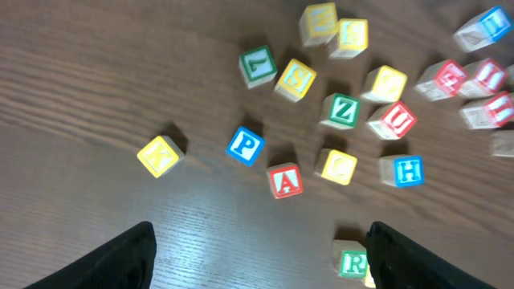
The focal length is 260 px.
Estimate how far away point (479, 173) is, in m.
0.313
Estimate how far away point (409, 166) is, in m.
0.274
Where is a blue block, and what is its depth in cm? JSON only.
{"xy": [246, 144], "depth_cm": 25.9}
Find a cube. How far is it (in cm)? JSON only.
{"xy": [487, 27], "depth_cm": 27.8}
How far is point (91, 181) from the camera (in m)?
0.277
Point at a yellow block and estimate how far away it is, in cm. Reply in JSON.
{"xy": [341, 163], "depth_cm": 26.8}
